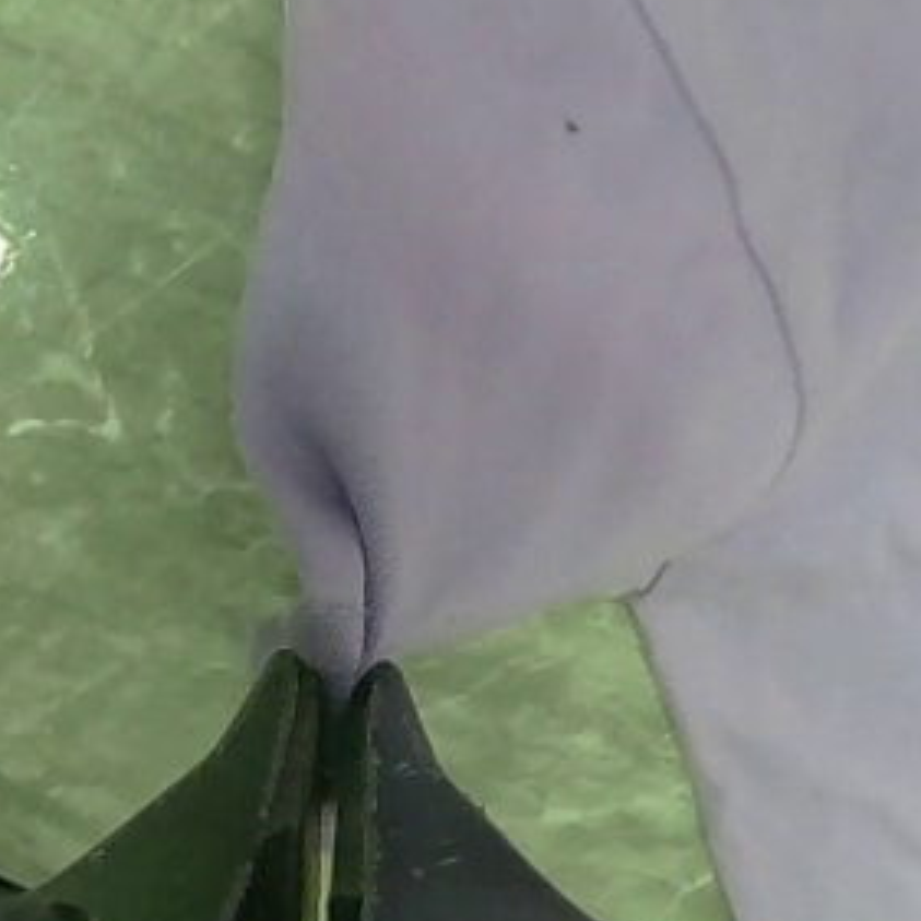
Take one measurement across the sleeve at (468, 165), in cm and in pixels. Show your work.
Physical size ~ 9.7 cm
Edges: (263, 225), (688, 103)
Apparent size = sqrt((688 - 263)**2 + (225 - 103)**2) = 442 px
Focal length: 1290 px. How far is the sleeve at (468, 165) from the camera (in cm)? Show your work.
Depth = focal length * physical size / apparent size = 1290 * 9.7 / 442 = 28.3 cm
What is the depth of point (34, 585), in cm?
30.0
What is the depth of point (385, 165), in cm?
27.2
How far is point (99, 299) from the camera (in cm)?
27.6
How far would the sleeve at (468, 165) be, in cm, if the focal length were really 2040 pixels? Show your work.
Depth = focal length * physical size / apparent size = 2040 * 9.7 / 442 = 44.8 cm
